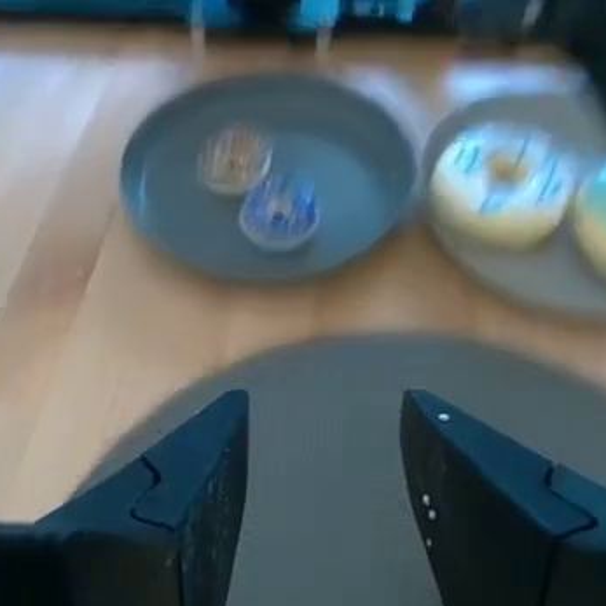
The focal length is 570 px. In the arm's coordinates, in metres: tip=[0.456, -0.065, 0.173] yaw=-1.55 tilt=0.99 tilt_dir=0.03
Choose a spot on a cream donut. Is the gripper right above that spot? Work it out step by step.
Cream donut: at (502, 184)
Spot straight below the gripper: (290, 599)
Gap right in the image ≈ 0.135 m
Gap up in the image ≈ 0.225 m
Image right, in the arm's axes = (cos(yaw), sin(yaw)) = (cos(-1.55), sin(-1.55)) = (0.021, -1.000)
Image up, in the arm's axes = (-sin(yaw), cos(yaw)) = (1.000, 0.021)
Move = gap right × image right + gap up × image up = 0.135 × (0.021, -1.000) + 0.225 × (1.000, 0.021) = (0.228, -0.130) m
New position = tip + move = (0.456, -0.065) + (0.228, -0.130) = (0.684, -0.195) m
Distance to move = √(0.228² + (-0.130)²) = 0.262 m
Lined up (within 0.02 m)? 0.262 ≥ 0.02, so no
